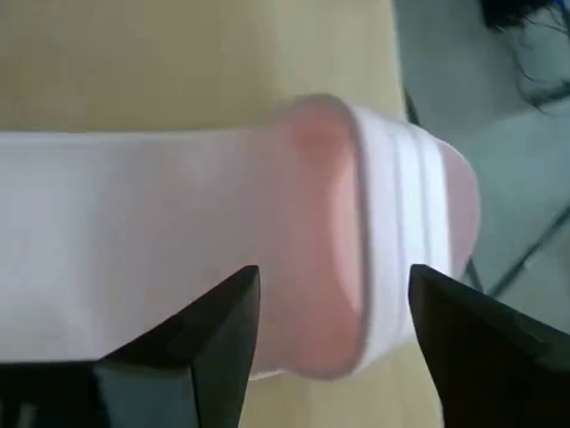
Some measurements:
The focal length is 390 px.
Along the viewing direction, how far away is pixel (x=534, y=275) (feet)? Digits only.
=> 7.4
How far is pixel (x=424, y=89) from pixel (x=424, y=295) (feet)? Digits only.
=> 6.6
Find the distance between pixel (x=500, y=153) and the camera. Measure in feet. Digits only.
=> 7.2
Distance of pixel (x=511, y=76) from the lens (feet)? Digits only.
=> 7.7
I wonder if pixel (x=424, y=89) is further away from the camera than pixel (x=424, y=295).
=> Yes
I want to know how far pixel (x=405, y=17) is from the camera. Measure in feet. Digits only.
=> 6.1
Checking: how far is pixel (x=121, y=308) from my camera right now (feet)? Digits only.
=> 0.9
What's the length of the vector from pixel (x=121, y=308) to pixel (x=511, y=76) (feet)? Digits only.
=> 9.0
